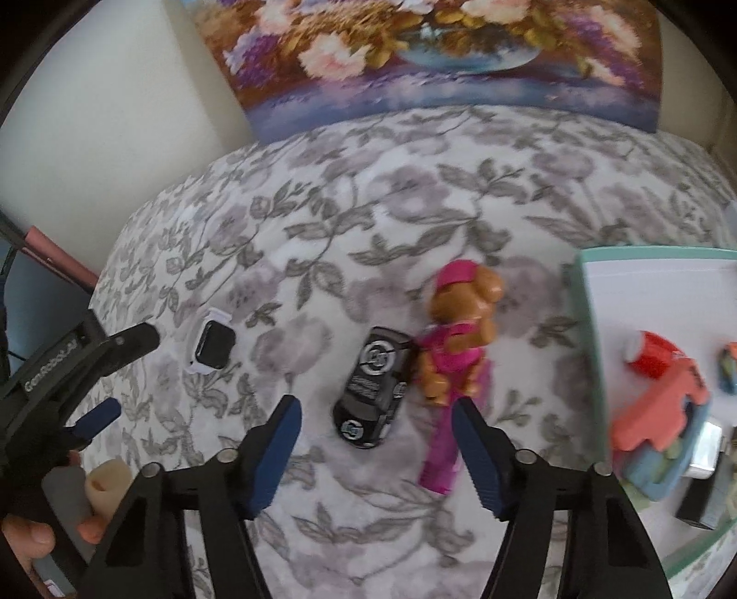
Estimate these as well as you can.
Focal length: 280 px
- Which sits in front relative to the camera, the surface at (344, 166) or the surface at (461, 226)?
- The surface at (461, 226)
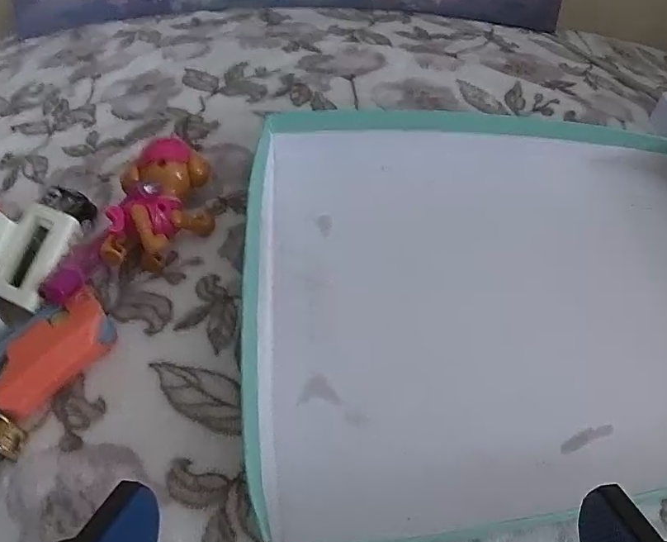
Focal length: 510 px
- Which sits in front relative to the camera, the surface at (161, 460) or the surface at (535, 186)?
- The surface at (161, 460)
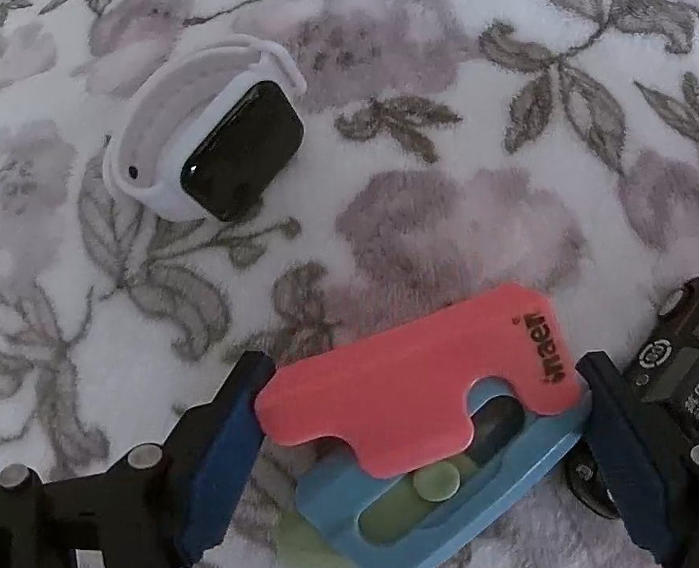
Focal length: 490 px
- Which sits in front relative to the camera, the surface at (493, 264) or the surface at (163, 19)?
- The surface at (493, 264)
